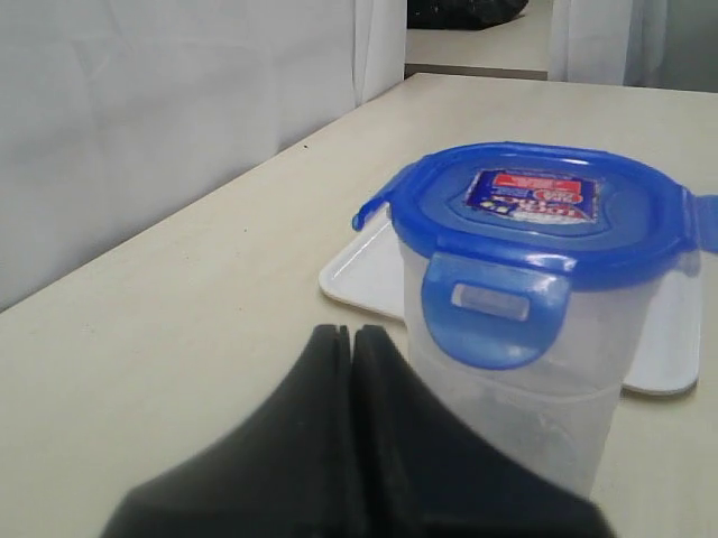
[request] So how far away from us is point column 245, row 146 in this picture, in centimetres? Just the number.
[reply] 66.1
[request] Estimate the camera's range to point column 646, row 34. (Unit: centimetres) Just the number.
[reply] 113.0
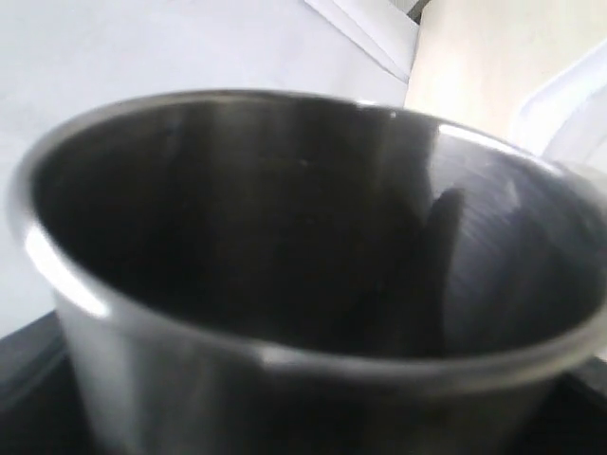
[request] So how far away from us is point column 95, row 87 in this picture, in centimetres? Just the number.
[reply] 50.4
[request] Estimate the camera's range to point column 41, row 103. (Unit: centimetres) Just the number.
[reply] 46.5
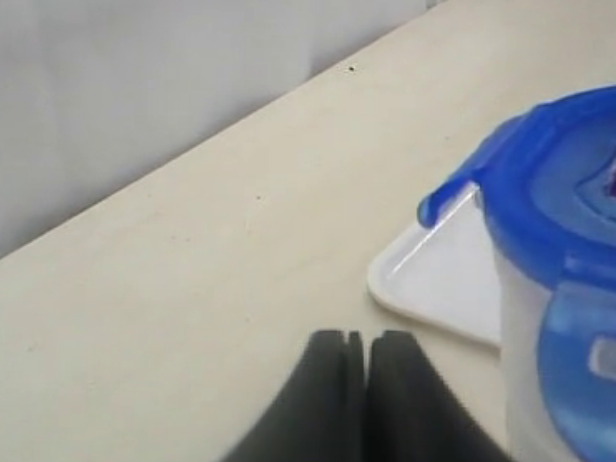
[request] So how far away from us is point column 583, row 172 in this picture, in centimetres? Just the number.
[reply] 15.5
[request] Estimate the camera's range to point column 576, row 225. (Unit: centimetres) Just the number.
[reply] 13.7
